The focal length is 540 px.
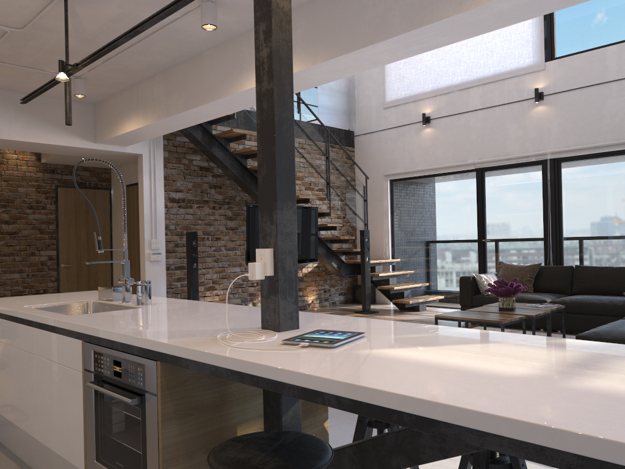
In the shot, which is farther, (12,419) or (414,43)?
(414,43)

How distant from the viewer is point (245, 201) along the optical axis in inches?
301

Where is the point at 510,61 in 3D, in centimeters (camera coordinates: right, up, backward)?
(269, 245, -734)

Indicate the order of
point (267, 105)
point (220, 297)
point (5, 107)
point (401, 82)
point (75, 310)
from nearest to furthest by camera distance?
point (267, 105) → point (75, 310) → point (5, 107) → point (220, 297) → point (401, 82)

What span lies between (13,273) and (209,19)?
5172mm

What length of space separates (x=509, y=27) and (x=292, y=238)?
22.0 feet

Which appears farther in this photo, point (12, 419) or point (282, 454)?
point (12, 419)

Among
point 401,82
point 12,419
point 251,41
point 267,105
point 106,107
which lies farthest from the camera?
point 401,82

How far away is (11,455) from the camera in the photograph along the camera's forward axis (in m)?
3.23

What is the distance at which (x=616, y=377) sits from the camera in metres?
1.18

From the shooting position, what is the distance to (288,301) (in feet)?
6.34

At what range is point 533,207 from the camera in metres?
7.25

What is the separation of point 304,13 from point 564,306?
4051 millimetres

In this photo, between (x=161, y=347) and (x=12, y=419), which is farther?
(x=12, y=419)

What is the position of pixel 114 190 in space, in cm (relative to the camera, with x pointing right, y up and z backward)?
(-294, 77, -802)

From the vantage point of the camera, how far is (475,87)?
25.4ft

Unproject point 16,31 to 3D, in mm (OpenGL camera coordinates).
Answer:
(-2222, 1587, -4066)

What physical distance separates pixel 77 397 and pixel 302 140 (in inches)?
209

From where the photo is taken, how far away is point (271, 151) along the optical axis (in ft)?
6.27

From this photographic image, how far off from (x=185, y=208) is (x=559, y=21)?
5.38m

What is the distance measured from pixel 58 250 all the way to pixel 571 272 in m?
6.71

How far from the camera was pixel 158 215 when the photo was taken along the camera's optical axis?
670 centimetres

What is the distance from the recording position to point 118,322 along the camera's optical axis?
2249mm
